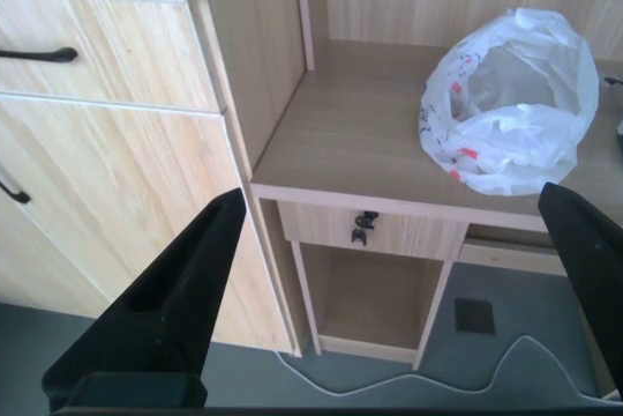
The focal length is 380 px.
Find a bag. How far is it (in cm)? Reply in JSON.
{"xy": [520, 133], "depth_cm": 46.1}
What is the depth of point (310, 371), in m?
1.030
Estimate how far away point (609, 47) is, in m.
0.749
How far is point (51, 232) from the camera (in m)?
0.717
